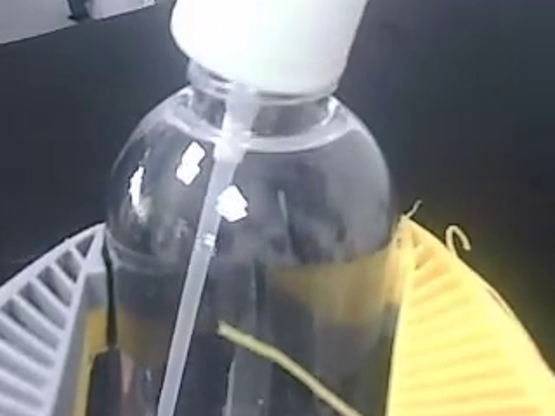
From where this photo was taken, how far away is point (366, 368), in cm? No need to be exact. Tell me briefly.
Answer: Estimated at 11 centimetres.
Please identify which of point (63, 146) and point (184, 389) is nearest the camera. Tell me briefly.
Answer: It looks like point (184, 389) is nearer.
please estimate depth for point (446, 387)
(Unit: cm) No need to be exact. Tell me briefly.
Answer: 9 centimetres.
